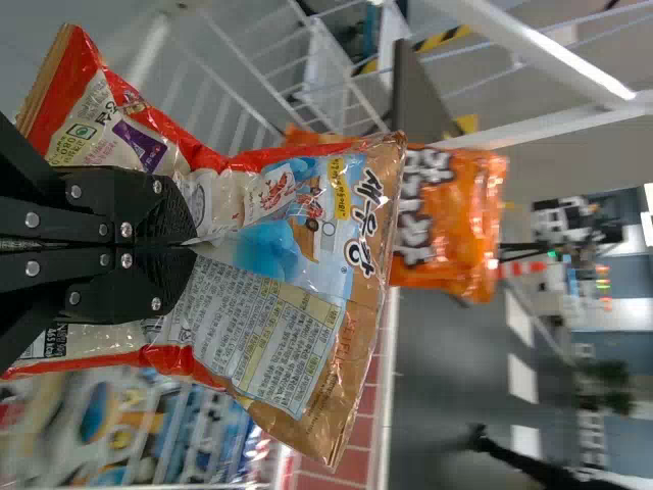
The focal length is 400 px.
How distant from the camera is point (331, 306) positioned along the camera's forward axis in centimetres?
17.6

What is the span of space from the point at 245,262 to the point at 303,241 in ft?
0.086

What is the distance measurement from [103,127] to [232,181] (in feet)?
0.177

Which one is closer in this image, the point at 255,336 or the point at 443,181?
the point at 255,336

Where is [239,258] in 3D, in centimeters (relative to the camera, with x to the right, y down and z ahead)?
(-3.9, 0.7, 17.0)

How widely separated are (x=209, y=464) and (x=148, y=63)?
341 millimetres

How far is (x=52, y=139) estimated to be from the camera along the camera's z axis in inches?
5.99

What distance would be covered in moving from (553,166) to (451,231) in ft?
6.378

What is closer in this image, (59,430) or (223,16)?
(59,430)

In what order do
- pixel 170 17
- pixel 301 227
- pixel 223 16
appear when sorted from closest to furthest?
pixel 301 227
pixel 170 17
pixel 223 16

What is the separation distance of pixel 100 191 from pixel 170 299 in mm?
53

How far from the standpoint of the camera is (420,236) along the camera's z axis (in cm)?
35.3

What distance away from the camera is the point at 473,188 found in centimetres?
36.2

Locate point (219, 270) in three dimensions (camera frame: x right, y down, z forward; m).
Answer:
(-0.048, 0.012, 0.175)

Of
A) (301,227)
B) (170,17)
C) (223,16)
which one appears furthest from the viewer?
(223,16)

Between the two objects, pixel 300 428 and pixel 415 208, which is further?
pixel 415 208

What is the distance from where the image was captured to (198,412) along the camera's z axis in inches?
14.76

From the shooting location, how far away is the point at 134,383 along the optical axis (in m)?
0.394

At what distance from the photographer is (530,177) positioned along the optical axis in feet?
6.775

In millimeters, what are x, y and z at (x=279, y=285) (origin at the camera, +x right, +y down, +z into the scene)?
(-22, 18, 172)

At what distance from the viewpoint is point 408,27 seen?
2500mm

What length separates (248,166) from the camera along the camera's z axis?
0.607ft

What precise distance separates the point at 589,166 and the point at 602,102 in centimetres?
191.7
